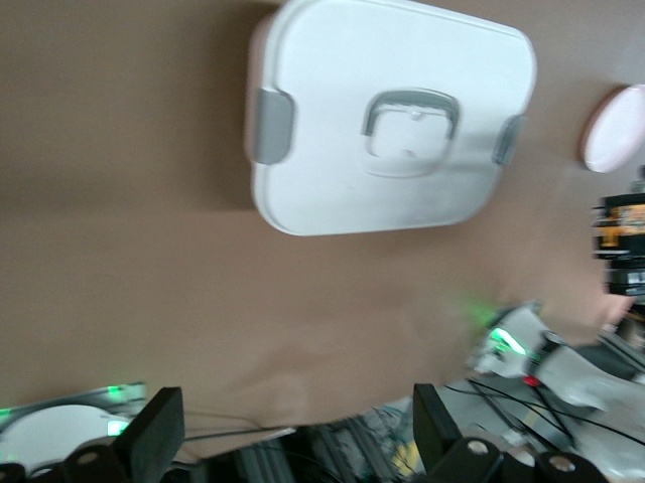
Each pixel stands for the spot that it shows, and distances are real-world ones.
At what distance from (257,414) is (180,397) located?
72.0 cm

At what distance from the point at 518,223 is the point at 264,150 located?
0.70 meters

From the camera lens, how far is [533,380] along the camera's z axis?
99.7cm

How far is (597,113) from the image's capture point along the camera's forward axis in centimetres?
77.9

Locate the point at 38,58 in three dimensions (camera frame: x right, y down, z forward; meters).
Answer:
(-0.278, -0.181, 0.376)

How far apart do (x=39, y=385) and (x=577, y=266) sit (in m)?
1.26

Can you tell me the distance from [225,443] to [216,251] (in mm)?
474

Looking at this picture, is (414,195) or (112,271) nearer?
(414,195)

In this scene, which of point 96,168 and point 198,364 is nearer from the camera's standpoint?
point 96,168

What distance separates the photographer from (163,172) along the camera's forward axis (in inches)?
18.94

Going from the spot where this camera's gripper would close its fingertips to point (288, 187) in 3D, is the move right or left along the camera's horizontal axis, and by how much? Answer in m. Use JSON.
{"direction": "left", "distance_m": 0.027}

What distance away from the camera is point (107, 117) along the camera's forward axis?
425 millimetres

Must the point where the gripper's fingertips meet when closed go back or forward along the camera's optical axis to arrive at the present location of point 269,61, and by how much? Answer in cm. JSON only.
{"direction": "forward", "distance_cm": 16.4}

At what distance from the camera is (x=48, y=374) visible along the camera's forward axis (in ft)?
1.81

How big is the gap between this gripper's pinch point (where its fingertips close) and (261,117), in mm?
257

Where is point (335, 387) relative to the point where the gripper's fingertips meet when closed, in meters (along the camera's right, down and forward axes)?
(0.032, 0.259, 0.716)

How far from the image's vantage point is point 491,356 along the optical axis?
105.5 centimetres

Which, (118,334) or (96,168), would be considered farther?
(118,334)

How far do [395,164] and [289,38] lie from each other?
0.581 ft

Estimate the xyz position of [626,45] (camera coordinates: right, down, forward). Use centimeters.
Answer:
(55.5, -37.0, 71.7)

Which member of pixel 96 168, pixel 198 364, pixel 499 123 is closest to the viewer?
pixel 96 168

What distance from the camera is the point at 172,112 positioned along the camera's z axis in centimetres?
45.0

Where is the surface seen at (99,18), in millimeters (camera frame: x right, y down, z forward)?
(-222, -223, 379)

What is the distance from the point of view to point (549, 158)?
790 millimetres

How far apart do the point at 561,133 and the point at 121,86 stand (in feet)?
2.53

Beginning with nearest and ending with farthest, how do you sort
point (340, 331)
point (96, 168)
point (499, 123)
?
point (96, 168) → point (499, 123) → point (340, 331)

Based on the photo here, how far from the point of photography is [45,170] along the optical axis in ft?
1.40
